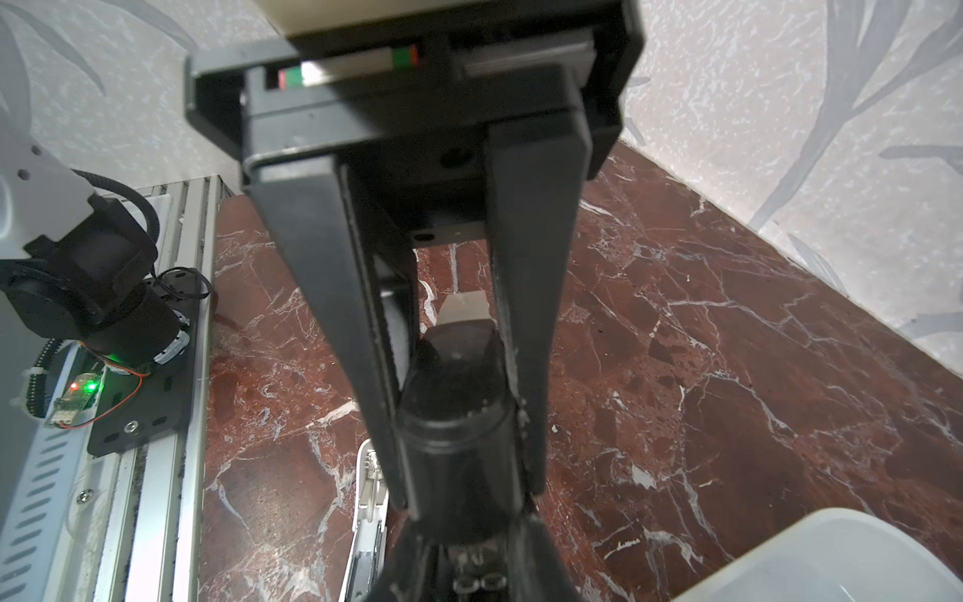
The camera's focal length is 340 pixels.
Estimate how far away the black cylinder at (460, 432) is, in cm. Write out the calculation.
Real size ≈ 2.4 cm
Edges: (398, 439), (514, 427)
Apparent size = √((514 − 398)² + (439 − 427)²) = 117 px
Distance = focal length × real size ÷ apparent size = 340 × 2.4 ÷ 117 = 7.0 cm
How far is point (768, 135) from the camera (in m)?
0.48
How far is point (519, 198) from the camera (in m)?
0.07
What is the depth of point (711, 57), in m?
0.52
